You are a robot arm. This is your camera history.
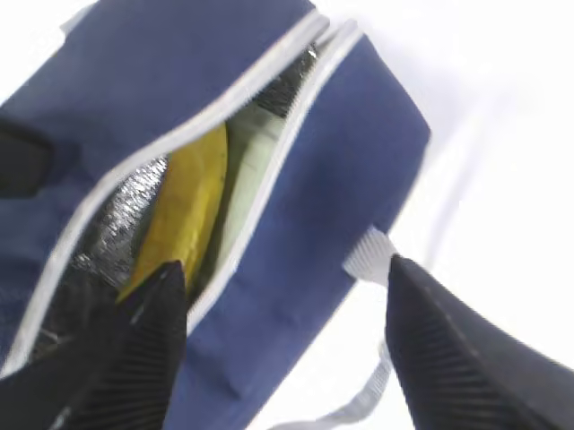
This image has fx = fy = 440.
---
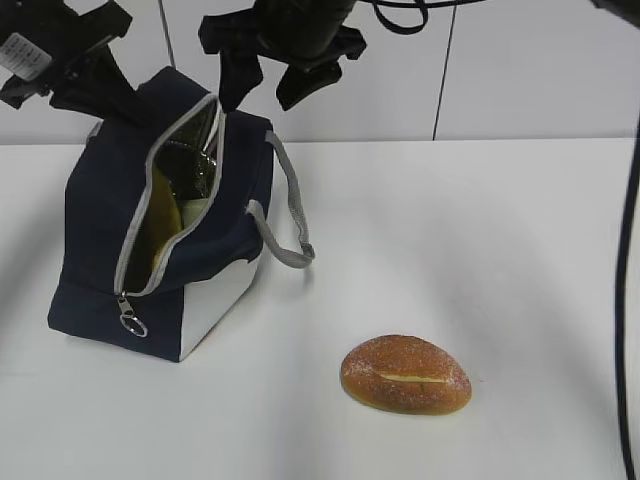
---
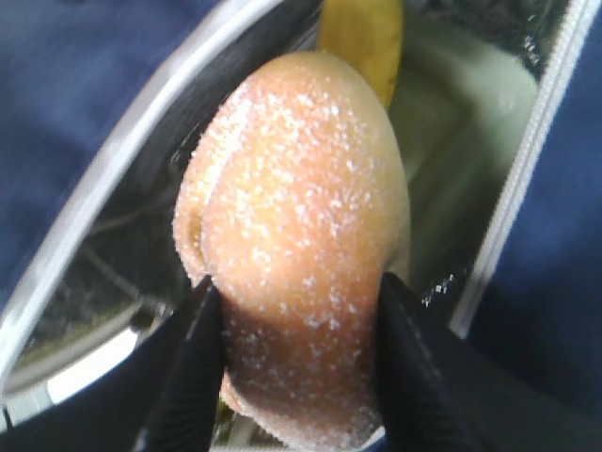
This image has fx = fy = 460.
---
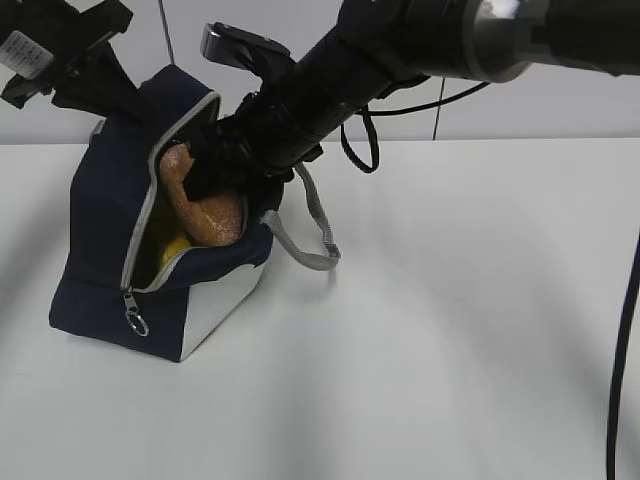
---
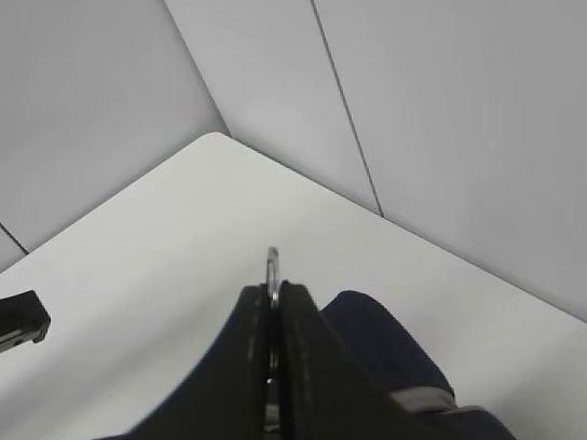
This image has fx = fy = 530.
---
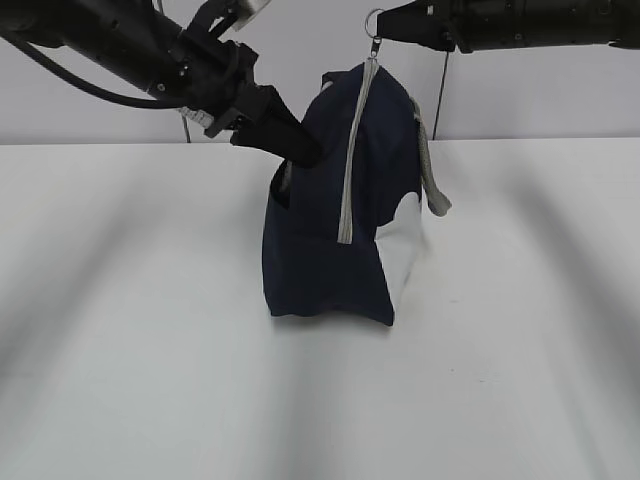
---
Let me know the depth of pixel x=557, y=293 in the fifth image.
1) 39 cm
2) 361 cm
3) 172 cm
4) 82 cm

1) 39 cm

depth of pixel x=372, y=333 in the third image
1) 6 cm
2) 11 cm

2) 11 cm

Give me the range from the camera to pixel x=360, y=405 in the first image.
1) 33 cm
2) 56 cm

1) 33 cm

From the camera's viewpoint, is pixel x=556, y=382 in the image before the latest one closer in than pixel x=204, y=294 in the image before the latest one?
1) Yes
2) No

1) Yes

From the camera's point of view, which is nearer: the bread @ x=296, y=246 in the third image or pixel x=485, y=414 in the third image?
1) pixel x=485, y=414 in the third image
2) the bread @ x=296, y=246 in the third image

1) pixel x=485, y=414 in the third image

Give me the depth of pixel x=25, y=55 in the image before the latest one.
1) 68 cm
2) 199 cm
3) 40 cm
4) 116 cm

1) 68 cm

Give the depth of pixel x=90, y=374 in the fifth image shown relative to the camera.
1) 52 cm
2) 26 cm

1) 52 cm

